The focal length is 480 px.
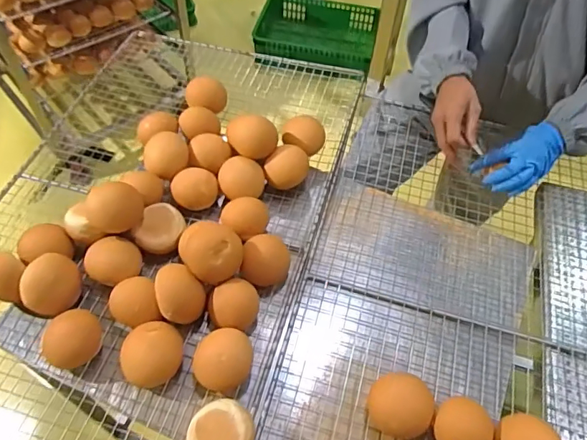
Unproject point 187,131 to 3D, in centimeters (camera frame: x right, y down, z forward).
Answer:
(-19.3, -16.1, 88.3)

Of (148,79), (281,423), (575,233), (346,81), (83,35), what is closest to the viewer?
(281,423)

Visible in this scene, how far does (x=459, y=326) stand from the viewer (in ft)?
2.320

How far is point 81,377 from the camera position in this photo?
65.3 centimetres

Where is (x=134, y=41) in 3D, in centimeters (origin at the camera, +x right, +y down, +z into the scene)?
(-57.0, -63.9, 174.0)

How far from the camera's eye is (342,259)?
0.776 metres

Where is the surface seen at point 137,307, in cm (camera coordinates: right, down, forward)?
(-22.1, 12.5, 68.9)

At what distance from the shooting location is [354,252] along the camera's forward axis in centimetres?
78.6

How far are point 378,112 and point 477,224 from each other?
311 millimetres

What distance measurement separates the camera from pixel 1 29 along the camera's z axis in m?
1.403

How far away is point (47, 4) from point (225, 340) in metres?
1.438

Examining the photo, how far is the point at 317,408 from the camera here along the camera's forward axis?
642 mm

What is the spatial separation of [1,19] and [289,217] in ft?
3.753

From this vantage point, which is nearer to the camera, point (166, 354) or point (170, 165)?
point (166, 354)

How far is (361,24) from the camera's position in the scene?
2.480 m

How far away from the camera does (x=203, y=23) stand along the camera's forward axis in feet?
8.151

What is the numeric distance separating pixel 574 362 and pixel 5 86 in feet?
7.189

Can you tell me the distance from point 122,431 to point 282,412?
0.205 metres

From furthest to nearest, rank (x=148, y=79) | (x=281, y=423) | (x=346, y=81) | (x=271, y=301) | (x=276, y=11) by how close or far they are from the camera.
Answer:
(x=276, y=11), (x=148, y=79), (x=346, y=81), (x=271, y=301), (x=281, y=423)

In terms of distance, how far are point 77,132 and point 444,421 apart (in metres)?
1.563

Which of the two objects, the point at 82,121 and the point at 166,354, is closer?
the point at 166,354

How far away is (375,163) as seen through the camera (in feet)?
2.945

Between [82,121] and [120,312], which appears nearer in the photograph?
[120,312]
